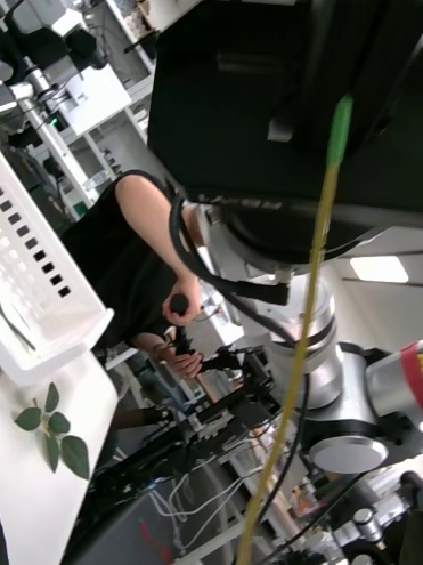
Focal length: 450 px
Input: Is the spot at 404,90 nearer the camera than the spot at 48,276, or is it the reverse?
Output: the spot at 404,90
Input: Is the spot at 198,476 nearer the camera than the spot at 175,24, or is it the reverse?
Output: the spot at 175,24
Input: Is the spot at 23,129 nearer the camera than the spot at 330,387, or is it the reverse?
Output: the spot at 330,387
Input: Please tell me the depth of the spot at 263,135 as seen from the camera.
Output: about 14.7 centimeters
